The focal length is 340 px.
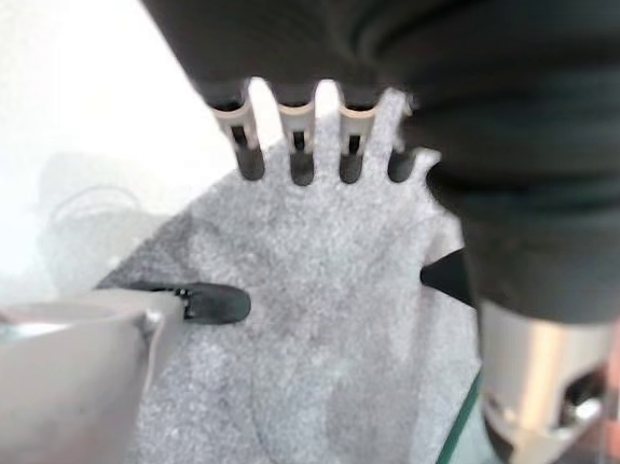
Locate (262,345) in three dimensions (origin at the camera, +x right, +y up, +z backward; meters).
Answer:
(-0.088, -0.213, -0.625)

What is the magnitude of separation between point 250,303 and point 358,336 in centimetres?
23.7

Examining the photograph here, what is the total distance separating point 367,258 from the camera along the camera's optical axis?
2.346 feet

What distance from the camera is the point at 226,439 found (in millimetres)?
585

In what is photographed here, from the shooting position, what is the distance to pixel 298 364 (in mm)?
638

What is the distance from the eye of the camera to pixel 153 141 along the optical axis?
2.054 ft

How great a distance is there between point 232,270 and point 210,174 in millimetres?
181

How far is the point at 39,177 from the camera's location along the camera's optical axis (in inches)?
22.39

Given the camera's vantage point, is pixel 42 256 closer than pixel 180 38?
No

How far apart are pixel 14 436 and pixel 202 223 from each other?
1.683 ft

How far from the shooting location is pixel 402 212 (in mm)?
761

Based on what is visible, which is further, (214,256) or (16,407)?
(214,256)

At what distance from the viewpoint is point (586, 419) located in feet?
0.183

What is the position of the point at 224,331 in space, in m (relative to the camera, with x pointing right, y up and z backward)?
(-0.153, -0.181, -0.611)

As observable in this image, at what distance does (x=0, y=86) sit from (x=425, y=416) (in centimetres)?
100.1

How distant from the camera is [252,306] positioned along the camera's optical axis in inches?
24.81

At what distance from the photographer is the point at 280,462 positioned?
0.604 m

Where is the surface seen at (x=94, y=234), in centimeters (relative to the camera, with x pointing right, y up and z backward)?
(-35.0, -0.5, -57.7)

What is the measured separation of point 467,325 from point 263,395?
521mm

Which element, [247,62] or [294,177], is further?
[294,177]

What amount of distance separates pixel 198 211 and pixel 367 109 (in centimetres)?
53.9

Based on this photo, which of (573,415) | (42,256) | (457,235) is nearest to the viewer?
(573,415)

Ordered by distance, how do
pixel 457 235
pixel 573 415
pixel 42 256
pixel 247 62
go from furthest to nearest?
pixel 457 235 → pixel 42 256 → pixel 247 62 → pixel 573 415
